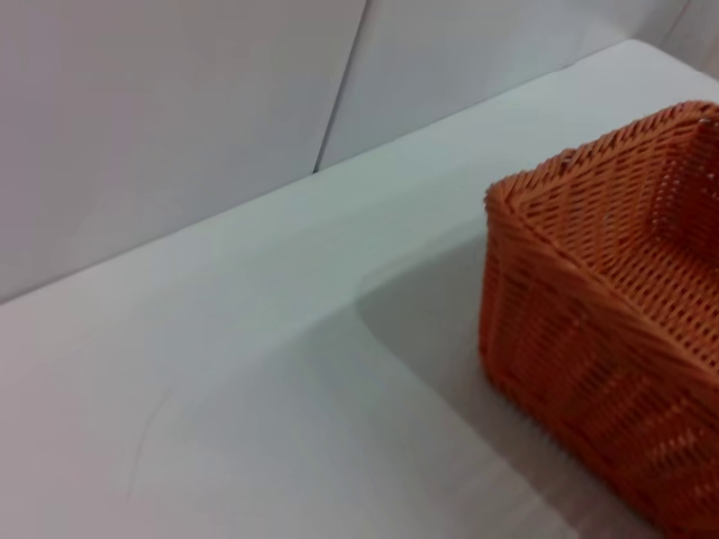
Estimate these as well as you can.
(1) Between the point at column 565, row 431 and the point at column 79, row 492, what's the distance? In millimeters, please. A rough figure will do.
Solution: 207 millimeters
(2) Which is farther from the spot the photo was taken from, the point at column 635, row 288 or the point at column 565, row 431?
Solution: the point at column 635, row 288
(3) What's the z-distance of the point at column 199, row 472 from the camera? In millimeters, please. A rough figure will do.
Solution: 267 millimeters
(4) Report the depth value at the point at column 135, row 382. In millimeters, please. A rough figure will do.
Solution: 288 millimeters
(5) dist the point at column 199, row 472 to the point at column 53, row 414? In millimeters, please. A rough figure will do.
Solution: 61 millimeters
